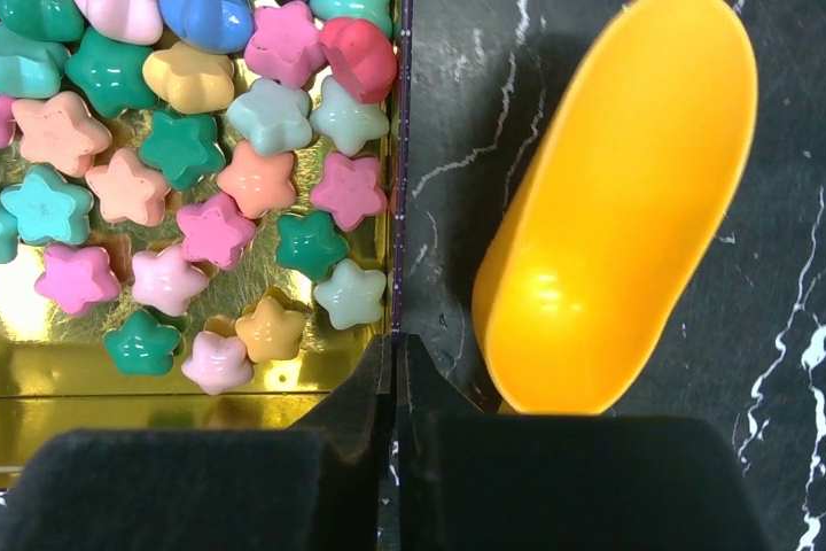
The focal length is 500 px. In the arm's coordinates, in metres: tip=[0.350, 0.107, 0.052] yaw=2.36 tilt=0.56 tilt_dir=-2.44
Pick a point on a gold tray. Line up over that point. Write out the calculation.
Gold tray: pixel (17, 379)
Spot straight below the gripper: (393, 325)
Offset right in the picture ≈ -0.129 m
Offset up in the picture ≈ -0.019 m
Picture right, in the arm's axes = (cos(yaw), sin(yaw)) = (cos(2.36), sin(2.36)) = (-0.710, 0.704)
Picture up, in the arm's axes = (-sin(yaw), cos(yaw)) = (-0.704, -0.710)
Move = offset right × picture right + offset up × picture up = -0.129 × (-0.710, 0.704) + (-0.019) × (-0.704, -0.710) = (0.105, -0.077) m
Target = tip + move = (0.350, 0.107) + (0.105, -0.077) = (0.455, 0.030) m
Distance to move = √(0.105² + (-0.077)²) = 0.130 m
Lined up before the move (within 0.02 m)? 0.130 ≥ 0.02, so no
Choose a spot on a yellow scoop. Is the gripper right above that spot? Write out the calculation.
Yellow scoop: pixel (629, 184)
Spot straight below the gripper: (393, 325)
Offset right in the picture ≈ 0.065 m
Offset up in the picture ≈ 0.047 m
Picture right, in the arm's axes = (cos(yaw), sin(yaw)) = (cos(2.36), sin(2.36)) = (-0.710, 0.704)
Picture up, in the arm's axes = (-sin(yaw), cos(yaw)) = (-0.704, -0.710)
Move = offset right × picture right + offset up × picture up = 0.065 × (-0.710, 0.704) + 0.047 × (-0.704, -0.710) = (-0.079, 0.012) m
Target = tip + move = (0.350, 0.107) + (-0.079, 0.012) = (0.271, 0.119) m
Distance to move = √((-0.079)² + 0.012²) = 0.080 m
Lined up (within 0.02 m)? 0.080 ≥ 0.02, so no
